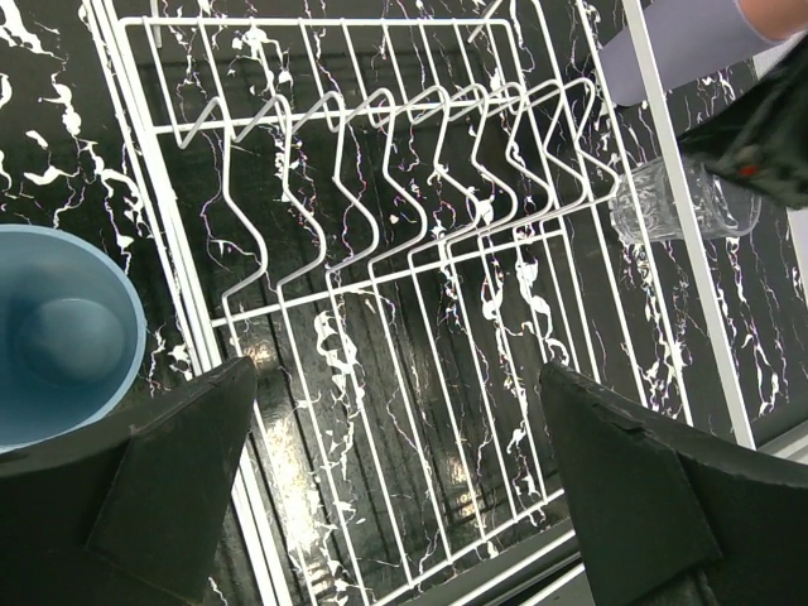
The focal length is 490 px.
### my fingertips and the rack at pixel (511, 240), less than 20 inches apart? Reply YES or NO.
YES

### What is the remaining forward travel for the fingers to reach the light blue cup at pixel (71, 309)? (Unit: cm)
8.5 centimetres

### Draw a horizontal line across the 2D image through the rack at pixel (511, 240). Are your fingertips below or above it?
below

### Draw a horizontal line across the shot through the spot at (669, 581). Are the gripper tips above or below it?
above

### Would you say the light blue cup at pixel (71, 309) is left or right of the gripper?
left

